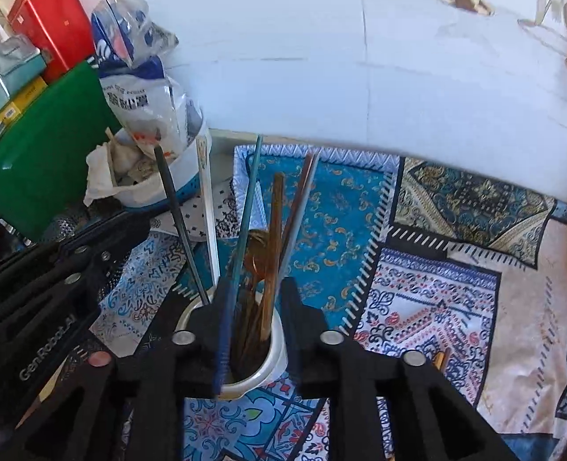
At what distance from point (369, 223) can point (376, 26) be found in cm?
22.9

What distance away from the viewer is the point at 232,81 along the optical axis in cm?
32.0

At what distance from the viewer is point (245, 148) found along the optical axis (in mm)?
380

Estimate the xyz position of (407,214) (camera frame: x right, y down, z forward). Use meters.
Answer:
(0.163, -0.019, 0.331)

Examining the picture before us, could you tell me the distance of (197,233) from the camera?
13.97 inches

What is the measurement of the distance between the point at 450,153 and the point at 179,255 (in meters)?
0.378

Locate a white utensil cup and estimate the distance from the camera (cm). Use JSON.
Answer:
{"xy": [261, 363], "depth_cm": 18.7}

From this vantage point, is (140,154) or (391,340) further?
(140,154)

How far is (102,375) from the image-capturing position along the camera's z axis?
0.176ft

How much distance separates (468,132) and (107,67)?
411mm

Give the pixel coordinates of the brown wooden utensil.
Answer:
(274, 245)

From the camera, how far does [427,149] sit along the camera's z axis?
29.0 centimetres

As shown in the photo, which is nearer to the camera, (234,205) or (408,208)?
(408,208)

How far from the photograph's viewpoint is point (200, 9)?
23.3 centimetres

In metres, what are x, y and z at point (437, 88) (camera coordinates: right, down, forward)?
(0.163, -0.141, 0.220)

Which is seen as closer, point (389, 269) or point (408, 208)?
point (389, 269)

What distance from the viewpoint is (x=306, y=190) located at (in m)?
0.151

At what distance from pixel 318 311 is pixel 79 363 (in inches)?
15.58

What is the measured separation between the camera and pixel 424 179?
30.7 cm
